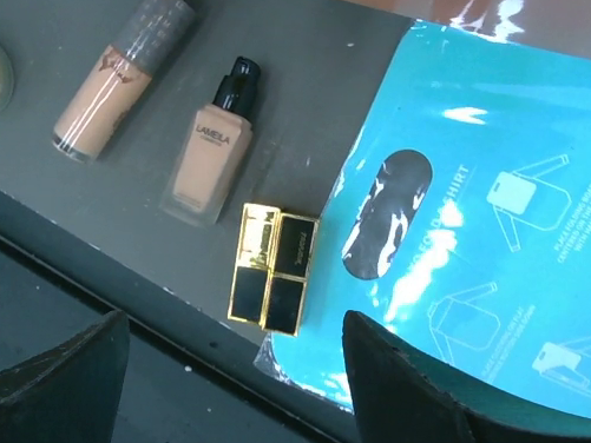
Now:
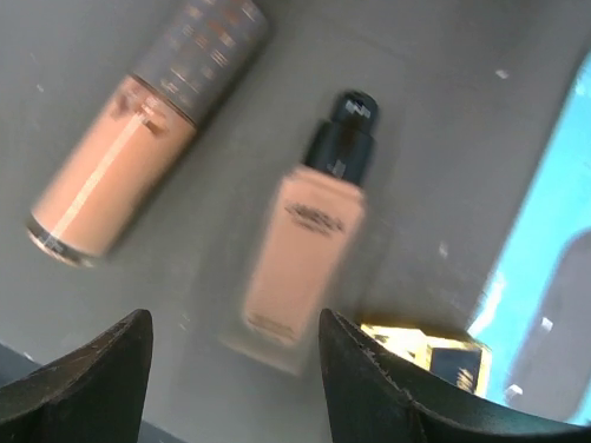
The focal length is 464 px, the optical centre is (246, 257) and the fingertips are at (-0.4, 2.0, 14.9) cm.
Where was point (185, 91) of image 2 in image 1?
[142, 55]
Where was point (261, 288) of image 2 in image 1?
[181, 177]
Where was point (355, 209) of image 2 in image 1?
[237, 130]
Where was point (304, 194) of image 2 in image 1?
[207, 121]
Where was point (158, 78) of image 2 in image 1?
[125, 47]
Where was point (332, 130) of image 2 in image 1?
[229, 82]
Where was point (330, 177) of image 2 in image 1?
[225, 110]
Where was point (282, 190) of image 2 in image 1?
[196, 118]
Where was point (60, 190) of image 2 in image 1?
[70, 115]
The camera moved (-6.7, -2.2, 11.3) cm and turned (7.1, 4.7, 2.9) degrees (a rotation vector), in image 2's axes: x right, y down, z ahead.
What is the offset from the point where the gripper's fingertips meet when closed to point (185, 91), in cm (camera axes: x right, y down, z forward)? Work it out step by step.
Same point in image 1: (142, 55)
Lens distortion: small
With the camera's turn undone = (142, 55) rotated by (-7.1, -4.7, -2.9) degrees = (98, 123)
Disparity in x = 98 - 185 = -87 px
Pixels from centre = 98 - 246 = -148 px
Depth = (focal length · move right - pixels from centre · move ahead) / disparity = (464 · (-6.7) - (-148) · 11.3) / (-87) = (-3108.8 - (-1672.4)) / (-87) = -1436.4 / (-87) = 16.5 cm
Right of the camera = (x - centre x) · depth / focal length = (185 - 246) · 16.5 / 464 = -2.2 cm
Down from the camera = (y - centre y) · depth / focal length = (91 - 257) · 16.5 / 464 = -5.9 cm
From the fingertips = (right, down, depth) - fingertips = (-2.2, -5.9, 16.5) - (-0.4, 2.0, 14.9) = (-1.8, -7.9, 1.6) cm
Would closing now pinch that exact spot? no
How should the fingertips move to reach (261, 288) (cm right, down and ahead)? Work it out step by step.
Same point in image 1: (181, 177)
Lens distortion: small
With the camera's turn undone = (181, 177) rotated by (-7.1, -4.7, -2.9) degrees = (140, 239)
Disparity in x = 140 - 261 = -121 px
Pixels from centre = 140 - 246 = -106 px
Depth = (focal length · move right - pixels from centre · move ahead) / disparity = (464 · (-6.7) - (-106) · 11.3) / (-121) = (-3108.8 - (-1197.8)) / (-121) = -1911 / (-121) = 15.8 cm
Right of the camera = (x - centre x) · depth / focal length = (261 - 246) · 15.8 / 464 = 0.5 cm
Down from the camera = (y - centre y) · depth / focal length = (288 - 257) · 15.8 / 464 = 1.1 cm
From the fingertips = (right, down, depth) - fingertips = (0.5, 1.1, 15.8) - (-0.4, 2.0, 14.9) = (0.9, -0.9, 0.9) cm
Would closing now pinch that exact spot? maybe
